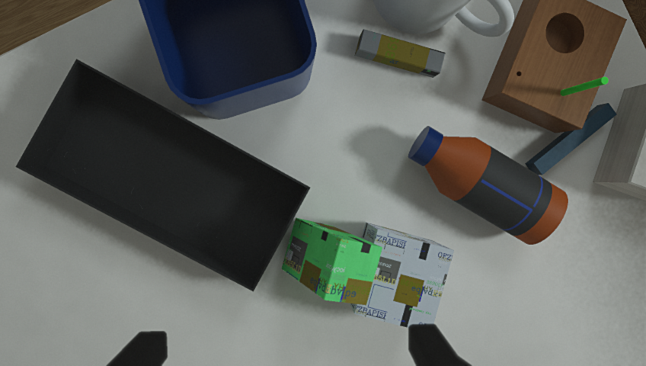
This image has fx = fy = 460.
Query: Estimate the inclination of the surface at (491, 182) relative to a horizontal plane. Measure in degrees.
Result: 7
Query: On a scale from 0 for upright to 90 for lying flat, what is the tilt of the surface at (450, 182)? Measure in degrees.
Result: 37
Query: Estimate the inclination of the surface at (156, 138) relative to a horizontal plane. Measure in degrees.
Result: 0
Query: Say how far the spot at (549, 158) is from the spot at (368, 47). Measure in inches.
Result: 7
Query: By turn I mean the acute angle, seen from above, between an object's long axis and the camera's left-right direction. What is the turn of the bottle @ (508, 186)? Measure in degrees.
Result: 30
